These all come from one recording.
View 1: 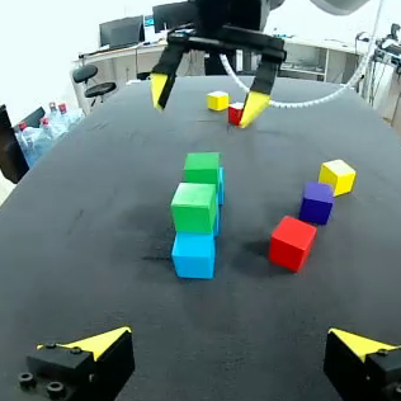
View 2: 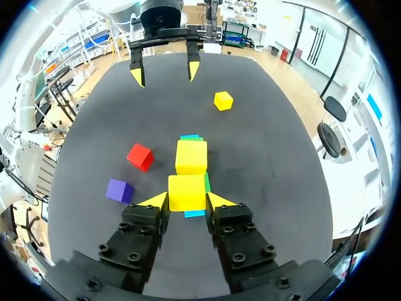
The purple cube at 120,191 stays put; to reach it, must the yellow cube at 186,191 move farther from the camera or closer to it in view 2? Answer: farther
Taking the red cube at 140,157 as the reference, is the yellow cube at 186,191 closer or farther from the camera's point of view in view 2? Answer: closer
